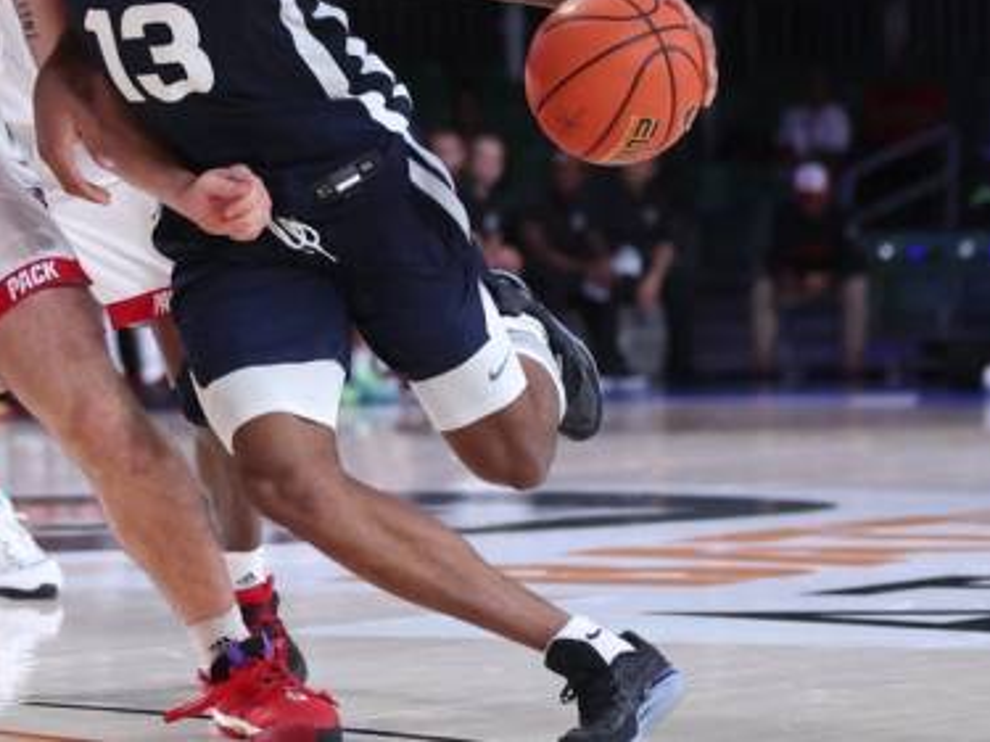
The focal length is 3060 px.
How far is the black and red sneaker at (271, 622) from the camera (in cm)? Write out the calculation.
Edge pixels: (260, 578), (301, 681)
Physical size parallel to the image plane ≈ 19.1 cm
Size in the image = √((301 - 260)² + (681 - 578)²) = 111 px
Distance from the camera = focal length · physical size / size in the image = 3060 · 19.1 / 111 = 526.5 cm
